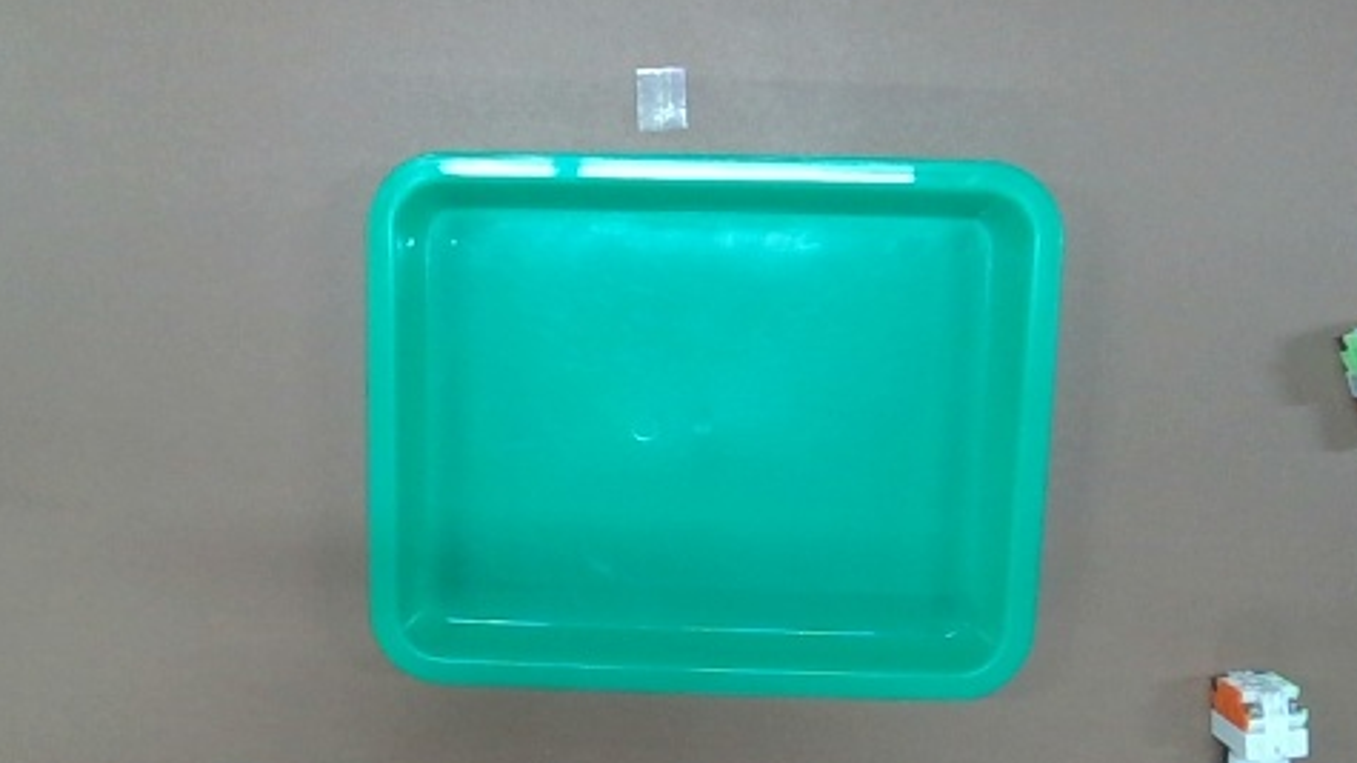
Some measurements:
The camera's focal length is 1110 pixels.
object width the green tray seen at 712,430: 33.6cm.
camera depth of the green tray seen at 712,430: 57.3cm.
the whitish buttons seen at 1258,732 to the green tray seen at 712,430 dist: 31.4cm.
